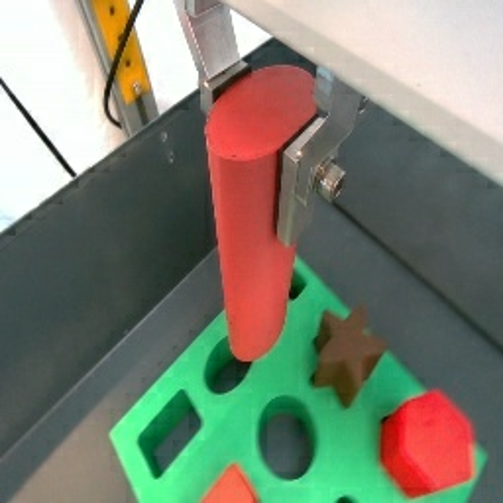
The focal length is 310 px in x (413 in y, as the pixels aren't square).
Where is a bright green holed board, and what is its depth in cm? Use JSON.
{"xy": [344, 443], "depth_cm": 26.1}
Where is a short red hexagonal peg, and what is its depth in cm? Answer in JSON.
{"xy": [427, 445], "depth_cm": 21.1}
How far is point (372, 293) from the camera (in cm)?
37.7
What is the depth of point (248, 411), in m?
0.277
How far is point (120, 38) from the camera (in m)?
0.307
